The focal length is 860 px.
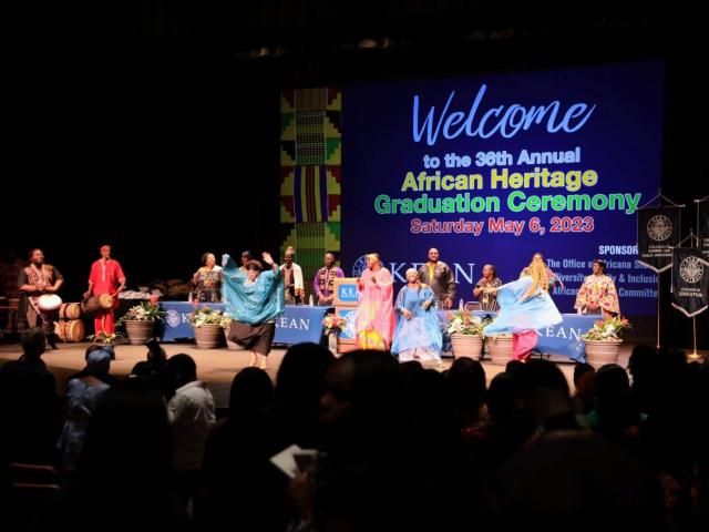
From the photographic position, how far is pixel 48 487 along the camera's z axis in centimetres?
304

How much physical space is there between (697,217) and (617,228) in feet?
4.83

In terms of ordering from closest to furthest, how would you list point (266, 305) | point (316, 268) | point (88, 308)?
point (266, 305) → point (88, 308) → point (316, 268)

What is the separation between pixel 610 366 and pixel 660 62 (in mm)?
10205

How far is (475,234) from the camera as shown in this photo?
14.2 metres

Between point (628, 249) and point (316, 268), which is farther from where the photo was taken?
point (316, 268)

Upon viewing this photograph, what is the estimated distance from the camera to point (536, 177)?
44.9ft

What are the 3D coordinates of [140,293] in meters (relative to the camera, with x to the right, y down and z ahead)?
(-3.58, 0.45, 14.32)

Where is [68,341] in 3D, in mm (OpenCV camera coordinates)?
(-4695, 1244, 14055)

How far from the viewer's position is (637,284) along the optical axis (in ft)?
42.5

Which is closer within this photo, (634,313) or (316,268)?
(634,313)

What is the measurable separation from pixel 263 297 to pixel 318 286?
322 cm

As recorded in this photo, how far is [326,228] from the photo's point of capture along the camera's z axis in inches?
606

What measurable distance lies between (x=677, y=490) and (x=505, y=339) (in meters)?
8.46

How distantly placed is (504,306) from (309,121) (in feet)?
21.0

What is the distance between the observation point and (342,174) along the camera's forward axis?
50.0ft

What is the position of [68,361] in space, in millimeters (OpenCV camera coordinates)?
(-3693, 1236, 11055)

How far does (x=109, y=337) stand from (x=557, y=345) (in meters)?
6.40

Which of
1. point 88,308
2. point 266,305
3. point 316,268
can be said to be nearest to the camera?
point 266,305

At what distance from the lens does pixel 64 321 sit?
13.8 meters

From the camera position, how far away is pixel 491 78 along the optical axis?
1384cm

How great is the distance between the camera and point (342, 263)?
15219 millimetres
